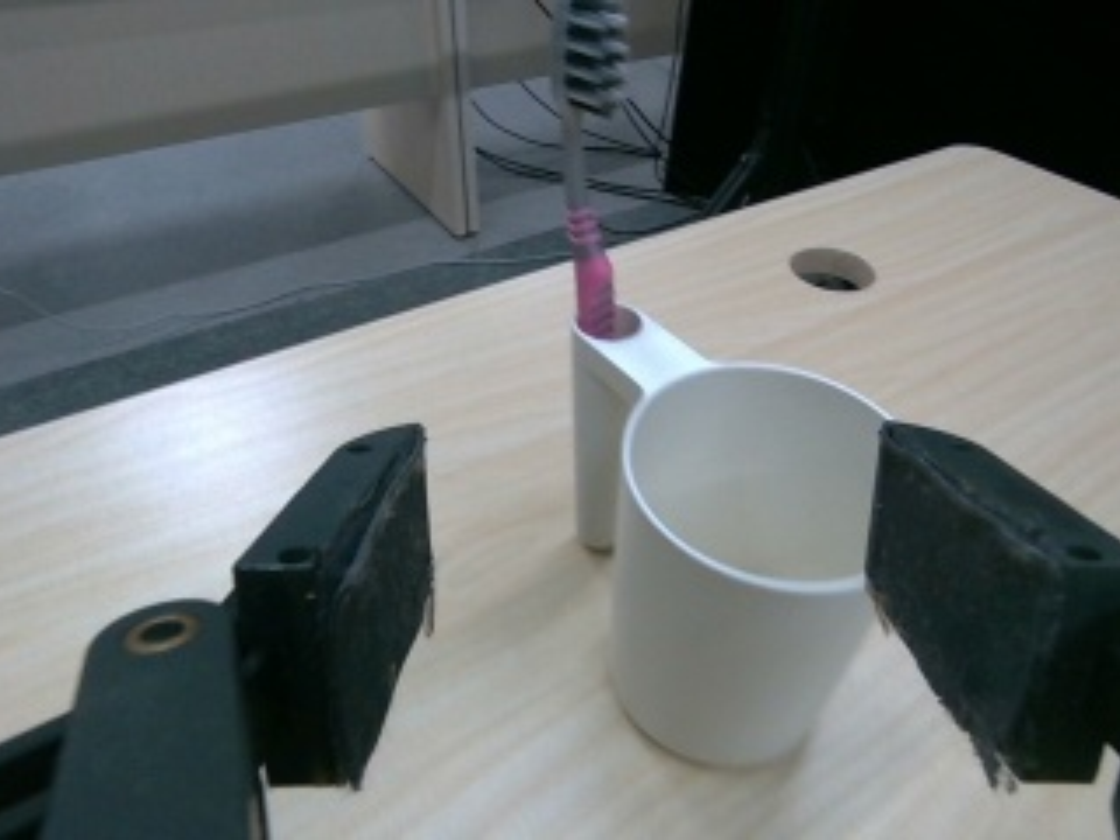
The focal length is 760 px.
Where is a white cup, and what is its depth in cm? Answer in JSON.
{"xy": [729, 449], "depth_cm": 22.4}
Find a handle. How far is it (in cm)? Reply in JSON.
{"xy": [624, 365], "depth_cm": 20.8}
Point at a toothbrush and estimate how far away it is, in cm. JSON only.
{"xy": [582, 68], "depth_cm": 18.0}
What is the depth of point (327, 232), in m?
1.746
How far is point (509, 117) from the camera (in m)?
2.051
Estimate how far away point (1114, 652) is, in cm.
6.6
